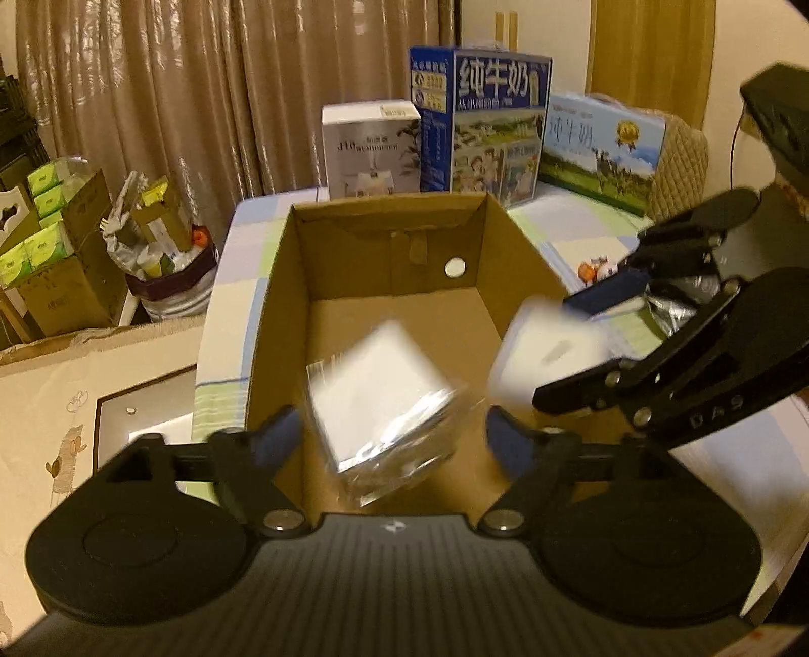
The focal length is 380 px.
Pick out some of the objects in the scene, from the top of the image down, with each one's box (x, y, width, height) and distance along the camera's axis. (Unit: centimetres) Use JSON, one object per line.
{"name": "brown curtain", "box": [17, 0, 438, 245], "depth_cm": 116.4}
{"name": "blue milk carton box", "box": [410, 46, 142, 161], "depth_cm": 47.6}
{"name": "blue milk carton box", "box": [540, 93, 126, 123], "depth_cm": 61.3}
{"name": "beige quilted chair", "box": [641, 110, 68, 113], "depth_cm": 78.3}
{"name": "brown cardboard box", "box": [131, 178, 62, 75], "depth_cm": 86.9}
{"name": "brown cardboard box", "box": [247, 193, 381, 329], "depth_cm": 44.3}
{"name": "small orange figurine", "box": [577, 262, 20, 23], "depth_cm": 46.4}

